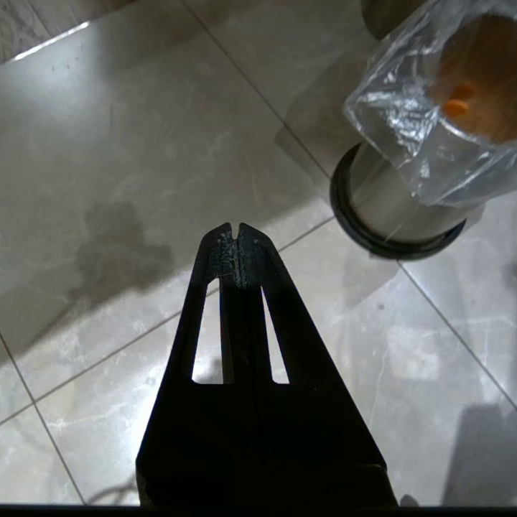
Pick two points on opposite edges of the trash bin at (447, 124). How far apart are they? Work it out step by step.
Actual size ≈ 20.5 cm
Opposite edges: (378, 51), (511, 190)
Apparent size = √((511 - 378)² + (190 - 51)²) = 192 px
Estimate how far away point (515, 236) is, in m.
0.788
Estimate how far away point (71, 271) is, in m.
0.780
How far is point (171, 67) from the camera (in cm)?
92.0
